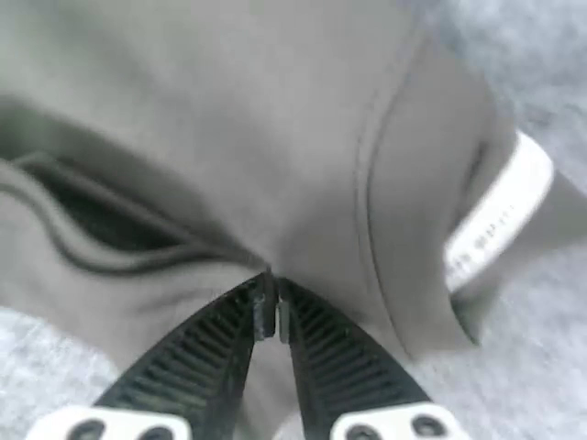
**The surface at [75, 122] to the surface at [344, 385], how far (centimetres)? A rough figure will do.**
10 cm

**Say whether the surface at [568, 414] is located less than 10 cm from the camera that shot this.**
no

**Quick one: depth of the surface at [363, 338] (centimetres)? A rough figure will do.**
10 cm

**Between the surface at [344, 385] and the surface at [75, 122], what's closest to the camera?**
the surface at [344, 385]

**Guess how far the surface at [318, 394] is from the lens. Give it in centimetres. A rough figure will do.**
8 cm

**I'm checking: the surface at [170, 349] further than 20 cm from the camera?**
no

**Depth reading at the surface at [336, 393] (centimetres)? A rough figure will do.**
8 cm

